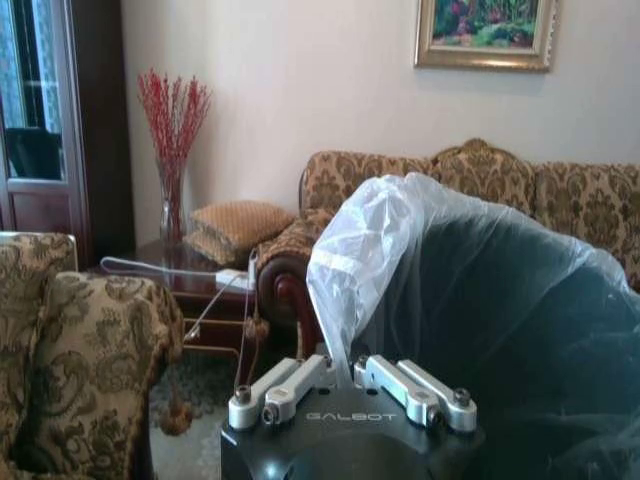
The spot at (593, 69) sits 1.96 m from the camera.
Between the spot at (172, 40) and the spot at (573, 263), the lens is nearest to the spot at (573, 263).
From the lens, the spot at (129, 195) is about 2.09 m away.
The distance from the camera to the spot at (292, 266) is 1.22 m.
The estimated depth of the spot at (137, 138) from the camera is 2.09 m.
From the viewpoint of this photo, the spot at (411, 92) is 2.01 m away.
